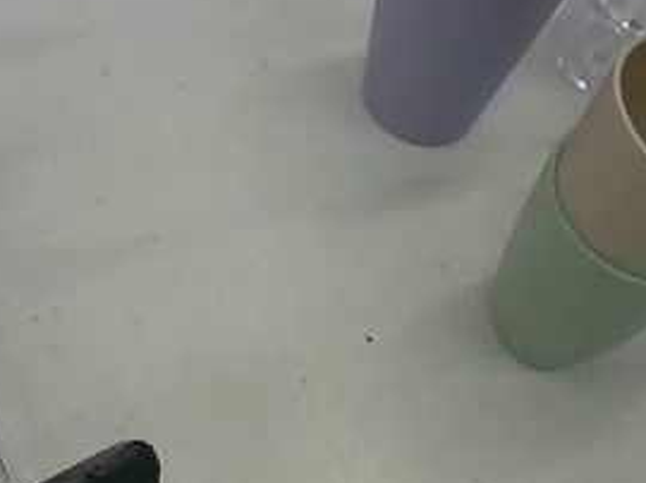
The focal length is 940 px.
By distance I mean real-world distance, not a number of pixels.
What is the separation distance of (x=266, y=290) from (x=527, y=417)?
12.7cm

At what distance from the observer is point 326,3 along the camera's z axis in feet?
1.67

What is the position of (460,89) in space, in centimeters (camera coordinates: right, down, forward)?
(6.3, -6.8, 42.6)

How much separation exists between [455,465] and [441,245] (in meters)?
0.11

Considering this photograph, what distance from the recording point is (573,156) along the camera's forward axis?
0.33 m

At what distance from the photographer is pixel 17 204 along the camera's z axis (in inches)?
16.38

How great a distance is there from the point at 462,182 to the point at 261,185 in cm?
9.8

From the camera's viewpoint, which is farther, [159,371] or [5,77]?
[5,77]

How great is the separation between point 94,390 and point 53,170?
104mm

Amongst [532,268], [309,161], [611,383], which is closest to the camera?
[532,268]

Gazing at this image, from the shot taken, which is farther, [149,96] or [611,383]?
[149,96]

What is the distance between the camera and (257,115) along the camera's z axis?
1.515 feet

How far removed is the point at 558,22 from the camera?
1.752 ft

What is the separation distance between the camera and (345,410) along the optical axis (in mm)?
390

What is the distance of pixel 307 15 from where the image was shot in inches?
19.76

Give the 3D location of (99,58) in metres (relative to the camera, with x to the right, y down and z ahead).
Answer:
(-0.101, -0.083, 0.463)

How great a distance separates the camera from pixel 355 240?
1.427 ft

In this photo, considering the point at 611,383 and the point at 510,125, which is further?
the point at 510,125

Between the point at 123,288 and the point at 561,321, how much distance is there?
0.18m

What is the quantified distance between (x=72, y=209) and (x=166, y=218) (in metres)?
0.04

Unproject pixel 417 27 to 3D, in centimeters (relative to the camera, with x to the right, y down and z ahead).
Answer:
(4.1, -9.0, 40.4)

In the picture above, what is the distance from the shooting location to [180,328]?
0.40m

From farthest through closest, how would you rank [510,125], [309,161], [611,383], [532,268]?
[510,125] → [309,161] → [611,383] → [532,268]
